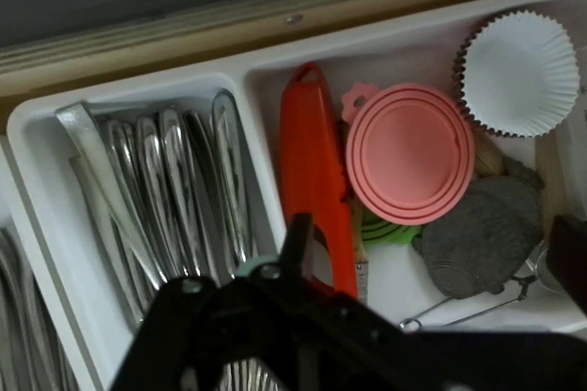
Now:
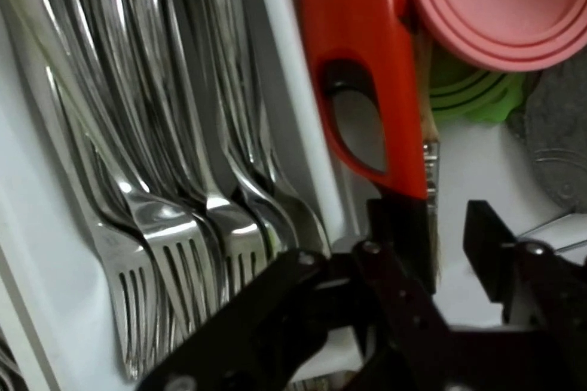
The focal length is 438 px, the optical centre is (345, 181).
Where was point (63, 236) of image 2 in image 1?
[121, 332]
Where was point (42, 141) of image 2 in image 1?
[107, 269]
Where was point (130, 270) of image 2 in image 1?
hidden
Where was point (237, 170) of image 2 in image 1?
hidden
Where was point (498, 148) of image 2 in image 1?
[406, 259]
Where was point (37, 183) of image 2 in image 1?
[106, 300]
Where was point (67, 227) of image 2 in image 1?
[122, 325]
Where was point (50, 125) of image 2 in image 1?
[114, 260]
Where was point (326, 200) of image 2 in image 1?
hidden
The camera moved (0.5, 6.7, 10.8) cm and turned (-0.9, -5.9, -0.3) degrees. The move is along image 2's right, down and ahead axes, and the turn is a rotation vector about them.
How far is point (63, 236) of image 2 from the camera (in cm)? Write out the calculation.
In image 1: (121, 332)
Lens distortion: small
With the camera's turn undone = (121, 332) rotated by (0.9, 5.9, 0.3) degrees = (175, 317)
Parallax in x = 175 - 63 = 112 px
Pixels from centre = 175 - 345 = -170 px
Depth = (focal length * move right - pixels from centre * move ahead) / parallax = (438 * 0.5 - (-170) * 10.8) / 112 = (219 - (-1836)) / 112 = 2055 / 112 = 18.3 cm
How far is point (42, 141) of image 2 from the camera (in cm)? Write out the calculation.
In image 1: (107, 269)
Lens distortion: small
With the camera's turn undone = (107, 269) rotated by (0.9, 5.9, 0.3) degrees = (163, 257)
Parallax in x = 163 - 42 = 121 px
Pixels from centre = 163 - 345 = -182 px
Depth = (focal length * move right - pixels from centre * move ahead) / parallax = (438 * 0.5 - (-182) * 10.8) / 121 = (219 - (-1965.6)) / 121 = 2184.6 / 121 = 18.1 cm
